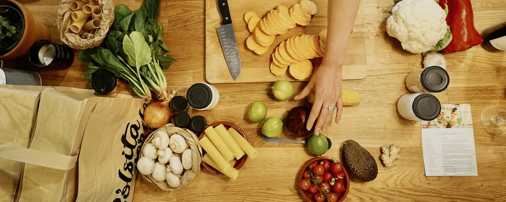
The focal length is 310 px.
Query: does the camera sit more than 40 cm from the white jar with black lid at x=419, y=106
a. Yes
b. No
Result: a
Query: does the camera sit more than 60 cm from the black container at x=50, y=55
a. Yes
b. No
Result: a
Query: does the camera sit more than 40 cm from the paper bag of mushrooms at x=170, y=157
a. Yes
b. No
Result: a
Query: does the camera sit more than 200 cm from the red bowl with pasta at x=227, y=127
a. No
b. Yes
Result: a
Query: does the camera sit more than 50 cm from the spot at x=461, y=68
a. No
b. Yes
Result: b
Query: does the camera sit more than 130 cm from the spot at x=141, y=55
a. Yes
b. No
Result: b
